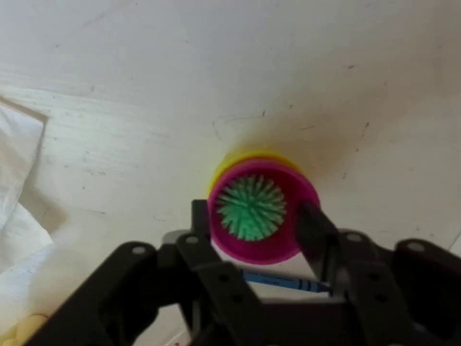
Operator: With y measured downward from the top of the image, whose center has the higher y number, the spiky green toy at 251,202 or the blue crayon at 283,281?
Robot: the blue crayon
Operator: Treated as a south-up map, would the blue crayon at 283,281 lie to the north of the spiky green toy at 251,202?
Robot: yes
